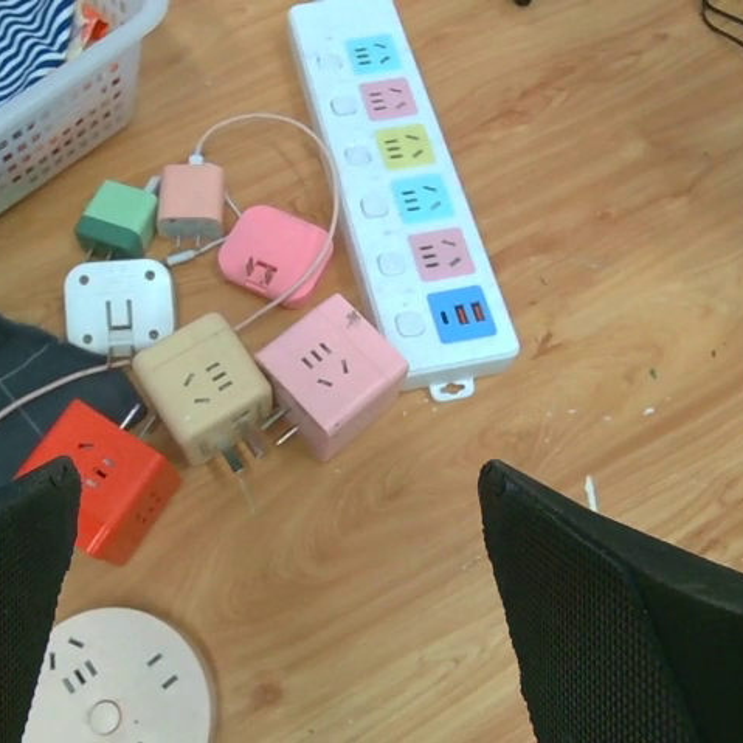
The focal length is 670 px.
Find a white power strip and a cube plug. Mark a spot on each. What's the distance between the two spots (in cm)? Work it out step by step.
White power strip: at (424, 272), depth ≈ 40.3 cm
Cube plug: at (337, 371), depth ≈ 34.9 cm
Offset in the image plane ≈ 8.3 cm
Depth offset = 40.3 - 34.9 = 5.4 cm
Distance = sqrt(offset in the image plane^2 + depth offset^2) = sqrt(8.3^2 + 5.4^2) = 9.9 cm
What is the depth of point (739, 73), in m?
0.499
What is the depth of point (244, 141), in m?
0.479
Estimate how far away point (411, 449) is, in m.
0.394
